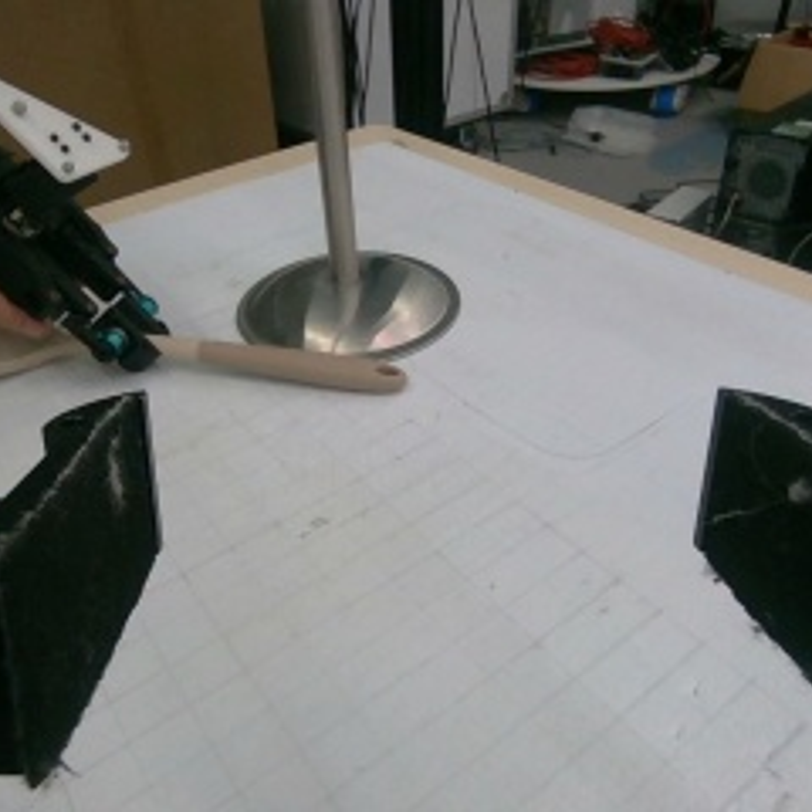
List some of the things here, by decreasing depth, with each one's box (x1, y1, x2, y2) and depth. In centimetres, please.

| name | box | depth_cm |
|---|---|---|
| round metal base | [237, 250, 460, 359] | 47.5 |
| metal pole | [308, 0, 359, 294] | 41.4 |

